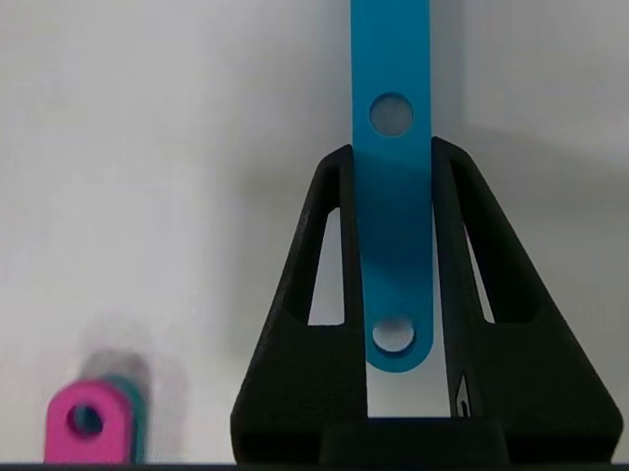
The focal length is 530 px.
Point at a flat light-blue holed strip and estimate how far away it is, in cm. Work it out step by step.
Position in the image: (392, 48)
Endpoints: (352, 129), (430, 128)
Size in pixels = sqrt((430 - 352)^2 + (129 - 128)^2) = 78 px
Physical size ≈ 1.8 cm
Depth = focal length * physical size / size in pixels = 530 * 1.8 / 78 = 12.2 cm
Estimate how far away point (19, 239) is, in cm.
13.7
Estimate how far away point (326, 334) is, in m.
0.082
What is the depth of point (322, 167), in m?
0.120
